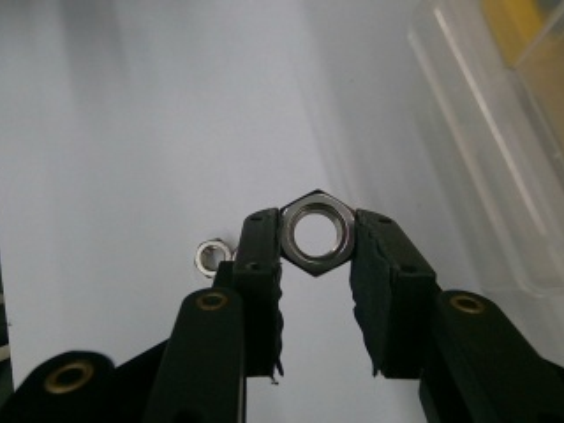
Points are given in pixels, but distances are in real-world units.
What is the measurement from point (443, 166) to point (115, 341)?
22.1 centimetres

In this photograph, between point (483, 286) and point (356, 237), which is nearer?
point (356, 237)

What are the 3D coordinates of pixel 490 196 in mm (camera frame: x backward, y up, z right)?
(-228, 9, 124)

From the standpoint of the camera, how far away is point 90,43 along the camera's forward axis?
0.274m

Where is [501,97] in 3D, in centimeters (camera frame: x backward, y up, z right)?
(-24.3, 7.2, 13.9)

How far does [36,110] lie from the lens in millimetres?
263

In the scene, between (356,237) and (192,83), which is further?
(192,83)

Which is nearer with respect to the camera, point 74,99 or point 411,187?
point 411,187

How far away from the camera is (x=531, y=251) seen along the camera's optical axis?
219mm

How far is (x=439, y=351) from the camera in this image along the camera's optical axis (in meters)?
0.071

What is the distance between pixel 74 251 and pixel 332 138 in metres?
0.176

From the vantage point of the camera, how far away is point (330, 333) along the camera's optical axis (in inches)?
8.46

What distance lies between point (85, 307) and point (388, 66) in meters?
0.245

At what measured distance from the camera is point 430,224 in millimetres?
226

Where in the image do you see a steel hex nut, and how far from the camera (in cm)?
(314, 233), 22.9 cm

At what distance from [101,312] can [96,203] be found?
0.225ft

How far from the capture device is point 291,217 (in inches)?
4.12

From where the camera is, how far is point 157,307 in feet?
0.736
